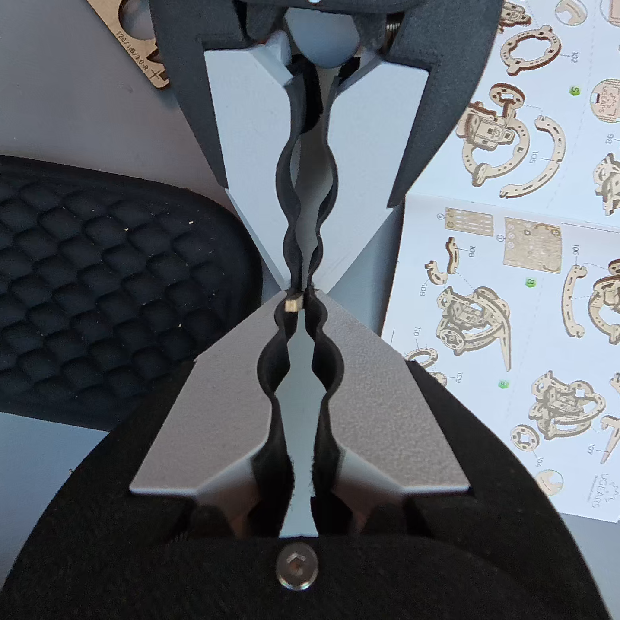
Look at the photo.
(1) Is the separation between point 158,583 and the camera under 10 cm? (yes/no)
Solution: Yes
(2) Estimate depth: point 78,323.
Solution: Approximately 16.7 cm
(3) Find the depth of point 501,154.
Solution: Approximately 17.1 cm
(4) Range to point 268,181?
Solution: Approximately 12.2 cm
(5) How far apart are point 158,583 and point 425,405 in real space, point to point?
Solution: Approximately 6.1 cm
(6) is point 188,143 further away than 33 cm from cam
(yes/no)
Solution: No
